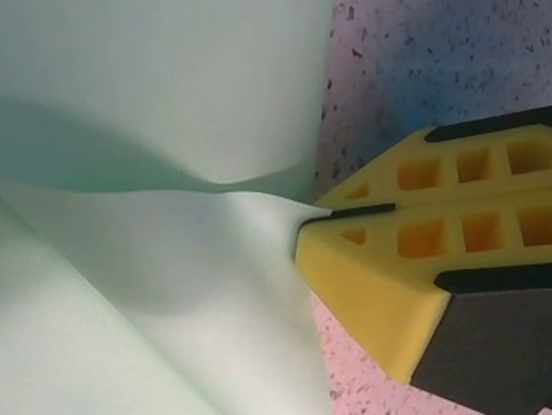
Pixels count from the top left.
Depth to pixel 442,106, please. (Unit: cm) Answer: 19.1 cm
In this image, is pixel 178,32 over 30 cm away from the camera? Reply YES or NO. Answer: NO
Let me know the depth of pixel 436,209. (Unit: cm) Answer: 13.4 cm
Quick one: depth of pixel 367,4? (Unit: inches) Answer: 6.4 in
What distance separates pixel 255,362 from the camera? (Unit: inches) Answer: 6.0 in
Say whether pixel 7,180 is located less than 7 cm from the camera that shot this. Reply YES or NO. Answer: NO
